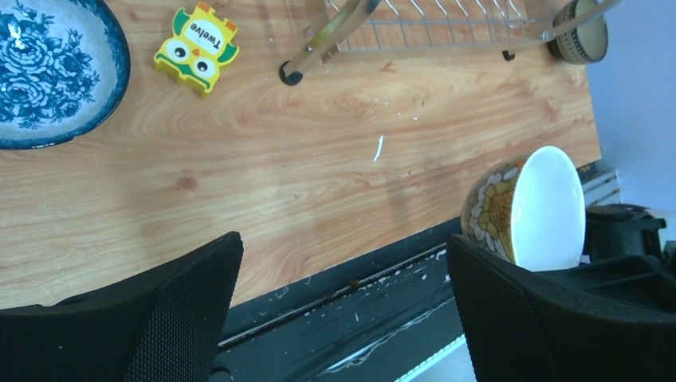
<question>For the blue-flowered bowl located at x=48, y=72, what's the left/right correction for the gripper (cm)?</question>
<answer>From here, 20.8 centimetres to the left.</answer>
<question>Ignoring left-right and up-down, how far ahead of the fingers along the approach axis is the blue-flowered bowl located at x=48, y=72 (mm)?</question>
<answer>The blue-flowered bowl located at x=48, y=72 is 132 millimetres ahead.</answer>
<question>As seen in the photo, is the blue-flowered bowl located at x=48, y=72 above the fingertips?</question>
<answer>Yes.</answer>
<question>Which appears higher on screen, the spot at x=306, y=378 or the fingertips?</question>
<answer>In the 2D image, the fingertips appear higher than the spot at x=306, y=378.</answer>
